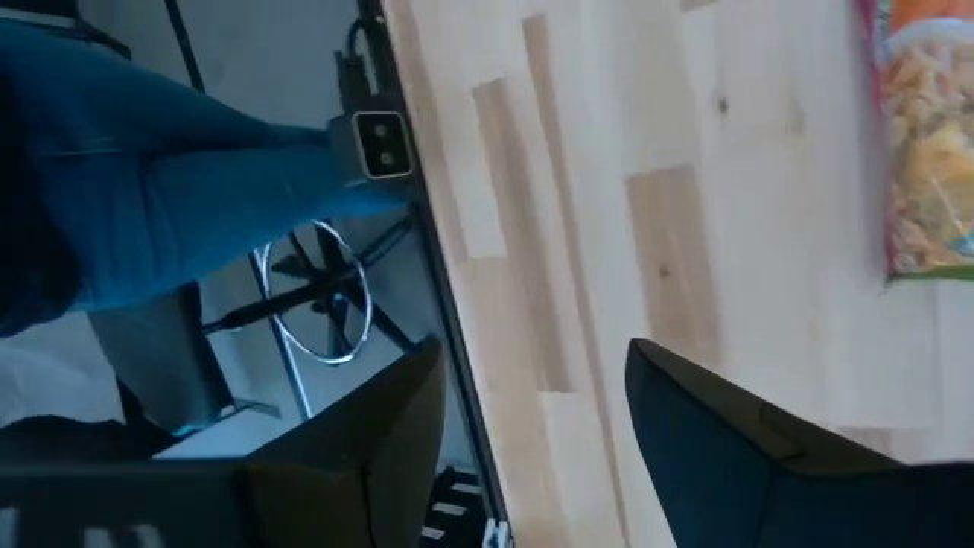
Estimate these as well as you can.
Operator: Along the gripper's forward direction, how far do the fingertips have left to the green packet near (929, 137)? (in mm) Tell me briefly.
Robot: 91 millimetres or so.
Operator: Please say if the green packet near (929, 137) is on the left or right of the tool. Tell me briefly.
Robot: Right, as far as I can tell.
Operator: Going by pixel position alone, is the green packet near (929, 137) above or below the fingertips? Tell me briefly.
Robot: In the image, the green packet near (929, 137) is above the fingertips.
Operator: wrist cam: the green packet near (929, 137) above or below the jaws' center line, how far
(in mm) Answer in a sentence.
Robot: Moving 41 millimetres up aligns it.
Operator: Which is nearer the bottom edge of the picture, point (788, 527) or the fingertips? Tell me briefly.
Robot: Point (788, 527) is closer to the bottom edge than the fingertips.
